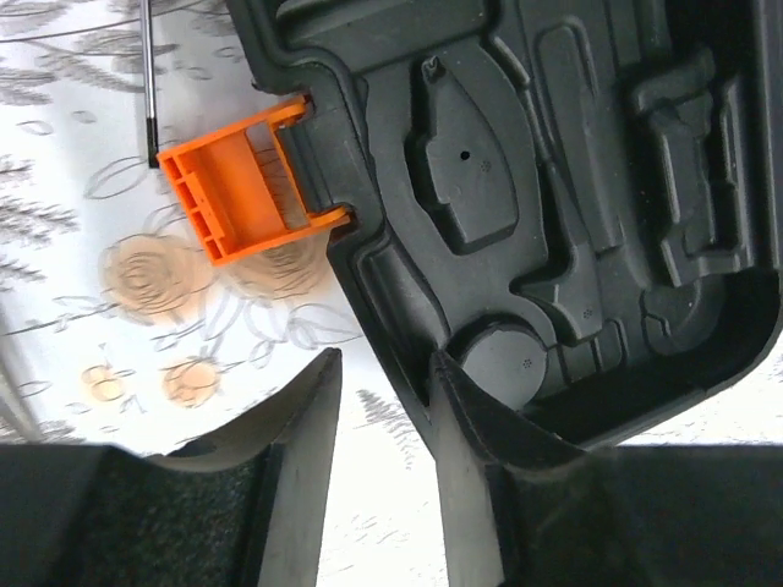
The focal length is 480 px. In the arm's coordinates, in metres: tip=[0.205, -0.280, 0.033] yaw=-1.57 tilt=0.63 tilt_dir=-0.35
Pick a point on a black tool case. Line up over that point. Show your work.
Black tool case: pixel (556, 170)
Going straight down, the gripper lands at: (382, 359)
Offset right in the picture ≈ 0.059 m
Offset up in the picture ≈ 0.057 m
Picture right, in the arm's axes = (cos(yaw), sin(yaw)) = (cos(-1.57), sin(-1.57)) = (0.001, -1.000)
Picture up, in the arm's axes = (-sin(yaw), cos(yaw)) = (1.000, 0.001)
Move = offset right · picture right + offset up · picture up = 0.059 · (0.001, -1.000) + 0.057 · (1.000, 0.001) = (0.057, -0.059) m
Target = tip + move = (0.205, -0.280) + (0.057, -0.059) = (0.262, -0.339) m
Length of the move = √(0.057² + (-0.059)²) = 0.082 m
Lined up already (within 0.02 m)? 0.082 ≥ 0.02, so no
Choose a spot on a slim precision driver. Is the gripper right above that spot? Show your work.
Slim precision driver: pixel (148, 84)
Going straight down, the gripper lands at: (382, 359)
Offset right in the picture ≈ -0.063 m
Offset up in the picture ≈ 0.081 m
Picture right, in the arm's axes = (cos(yaw), sin(yaw)) = (cos(-1.57), sin(-1.57)) = (0.001, -1.000)
Picture up, in the arm's axes = (-sin(yaw), cos(yaw)) = (1.000, 0.001)
Move = offset right · picture right + offset up · picture up = -0.063 · (0.001, -1.000) + 0.081 · (1.000, 0.001) = (0.081, 0.063) m
Target = tip + move = (0.205, -0.280) + (0.081, 0.063) = (0.286, -0.217) m
Length of the move = √(0.081² + 0.063²) = 0.103 m
Lined up (within 0.02 m)? 0.103 ≥ 0.02, so no
